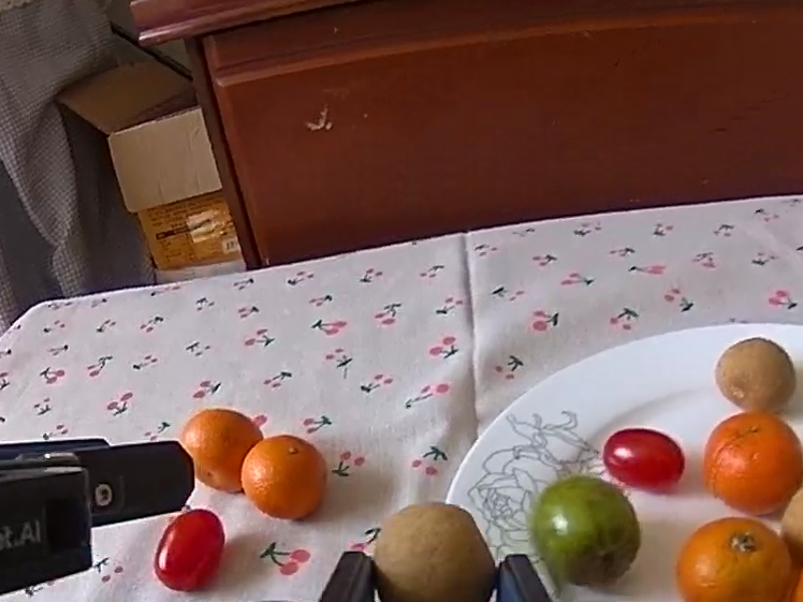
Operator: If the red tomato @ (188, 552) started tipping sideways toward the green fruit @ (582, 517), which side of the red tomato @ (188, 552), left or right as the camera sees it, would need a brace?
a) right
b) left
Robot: a)
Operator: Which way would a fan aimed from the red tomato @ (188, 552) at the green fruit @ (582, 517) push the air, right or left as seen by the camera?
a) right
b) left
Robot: a)
